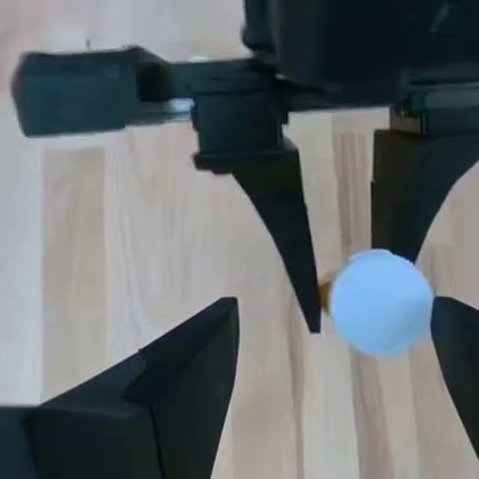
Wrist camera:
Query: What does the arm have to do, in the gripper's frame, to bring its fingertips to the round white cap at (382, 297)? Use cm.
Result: 1.1cm to the right; 0.5cm up; 0.2cm forward
